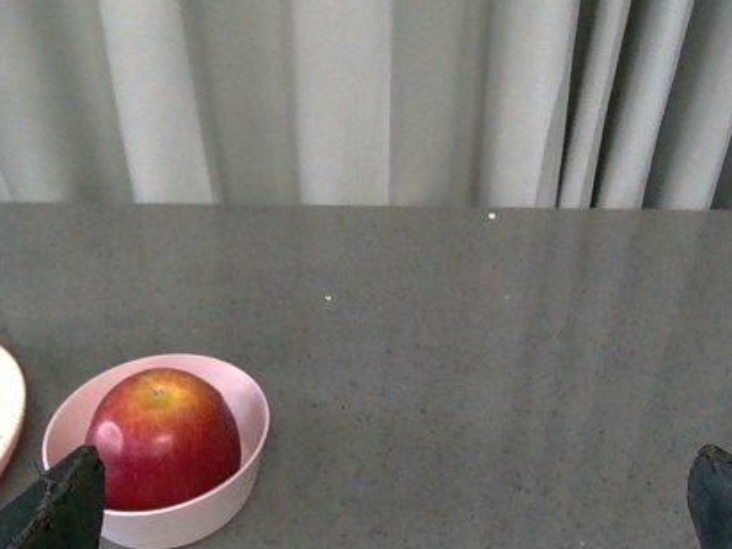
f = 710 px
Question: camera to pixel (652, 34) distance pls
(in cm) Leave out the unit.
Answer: 61.9

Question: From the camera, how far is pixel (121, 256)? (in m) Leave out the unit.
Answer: 0.633

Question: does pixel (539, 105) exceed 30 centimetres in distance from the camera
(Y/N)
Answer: Y

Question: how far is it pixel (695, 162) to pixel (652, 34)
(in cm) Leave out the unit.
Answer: 13.9

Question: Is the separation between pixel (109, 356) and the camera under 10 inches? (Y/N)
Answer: N

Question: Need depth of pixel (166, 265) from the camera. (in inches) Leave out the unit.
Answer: 24.5

